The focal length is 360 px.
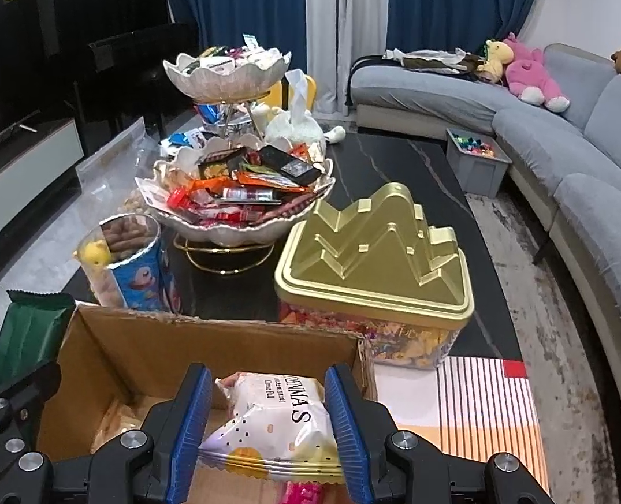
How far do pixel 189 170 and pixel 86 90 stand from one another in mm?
1388

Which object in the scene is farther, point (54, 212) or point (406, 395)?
point (54, 212)

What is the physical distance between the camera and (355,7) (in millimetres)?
2022

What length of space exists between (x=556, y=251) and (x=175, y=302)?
148.7cm

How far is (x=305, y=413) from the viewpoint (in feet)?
0.32

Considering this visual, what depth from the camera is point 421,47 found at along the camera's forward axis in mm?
2139

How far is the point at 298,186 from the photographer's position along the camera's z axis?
471 mm

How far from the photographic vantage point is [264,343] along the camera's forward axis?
25.3 centimetres

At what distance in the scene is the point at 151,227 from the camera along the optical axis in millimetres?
368

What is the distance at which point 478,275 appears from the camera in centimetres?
53.1

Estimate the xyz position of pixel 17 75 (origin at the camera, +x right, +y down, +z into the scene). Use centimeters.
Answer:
(-136.5, -90.2, 112.4)

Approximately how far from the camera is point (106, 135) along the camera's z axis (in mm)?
1691

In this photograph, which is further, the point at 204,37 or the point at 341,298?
the point at 204,37

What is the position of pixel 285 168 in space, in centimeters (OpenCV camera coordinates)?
(-3.5, -12.2, 51.0)

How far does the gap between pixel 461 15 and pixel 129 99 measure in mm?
2258

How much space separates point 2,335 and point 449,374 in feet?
1.42

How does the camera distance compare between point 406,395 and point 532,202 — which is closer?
point 406,395
